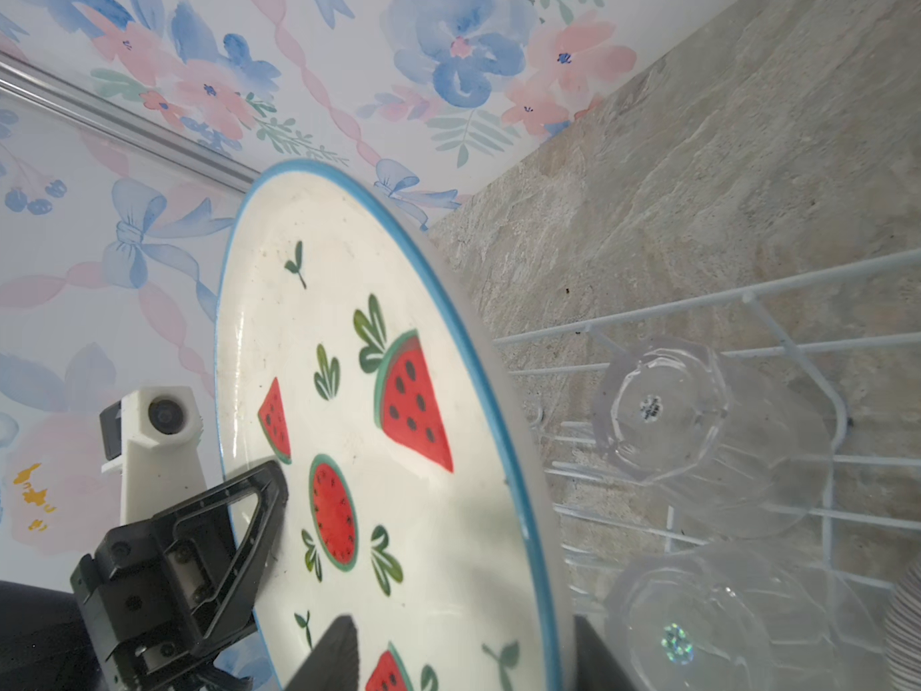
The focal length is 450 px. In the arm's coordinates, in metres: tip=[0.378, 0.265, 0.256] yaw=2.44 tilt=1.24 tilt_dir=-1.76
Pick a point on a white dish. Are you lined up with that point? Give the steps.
White dish: at (426, 549)
Going straight down, the gripper lands at: (503, 641)
Offset right in the image ~ -0.021 m
Offset up in the image ~ 0.020 m
Image right, in the arm's axes = (cos(yaw), sin(yaw)) = (cos(2.44), sin(2.44)) = (-0.764, 0.645)
Image up, in the arm's axes = (-sin(yaw), cos(yaw)) = (-0.645, -0.764)
Move = offset right * image right + offset up * image up = -0.021 * (-0.764, 0.645) + 0.020 * (-0.645, -0.764) = (0.003, -0.029) m
Goal = tip + move = (0.378, 0.265) + (0.003, -0.029) = (0.381, 0.236) m
Length of the move = sqrt(0.003**2 + (-0.029)**2) = 0.029 m
Lined up (within 0.02 m)? 0.029 >= 0.02, so no
